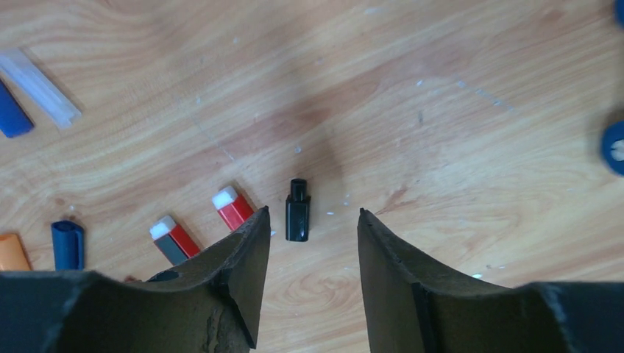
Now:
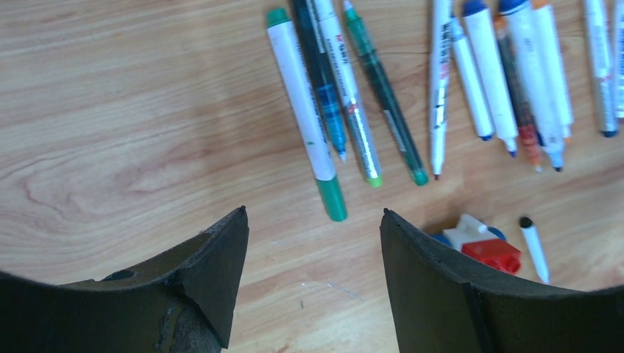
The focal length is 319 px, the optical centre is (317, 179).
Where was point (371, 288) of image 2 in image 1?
[528, 96]
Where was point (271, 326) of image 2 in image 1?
[379, 152]
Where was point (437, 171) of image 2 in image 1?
out of view
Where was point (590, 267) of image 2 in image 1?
out of view
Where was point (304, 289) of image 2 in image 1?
[421, 91]
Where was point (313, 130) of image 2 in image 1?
out of view
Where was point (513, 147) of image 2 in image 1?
out of view
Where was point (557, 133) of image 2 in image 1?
out of view
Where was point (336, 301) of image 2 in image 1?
[474, 114]
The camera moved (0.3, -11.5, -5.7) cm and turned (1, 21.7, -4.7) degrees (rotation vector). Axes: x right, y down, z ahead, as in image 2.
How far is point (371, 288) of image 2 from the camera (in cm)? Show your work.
In image 1: (528, 96)
Lens distortion: small
Corrected for the turn = (528, 96) rotated by (-1, -21.7, 4.7) degrees = (388, 124)
Disparity in y = 124 - 288 = -164 px
Pixels from centre = 124 - 179 = -55 px
Depth = (focal length * move down - pixels from centre * move ahead) / disparity = (319 * (-11.5) - (-55) * (-5.7)) / (-164) = (-3668.5 - 313.5) / (-164) = -3982 / (-164) = 24.3 cm
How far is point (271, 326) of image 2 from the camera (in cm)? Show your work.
In image 1: (379, 152)
Lens distortion: small
Corrected for the turn = (379, 152) rotated by (-1, -21.7, 4.7) degrees = (259, 158)
Disparity in y = 158 - 326 = -168 px
Pixels from centre = 158 - 179 = -21 px
Depth = (focal length * move down - pixels from centre * move ahead) / disparity = (319 * (-11.5) - (-21) * (-5.7)) / (-168) = (-3668.5 - 119.7) / (-168) = -3788.2 / (-168) = 22.5 cm
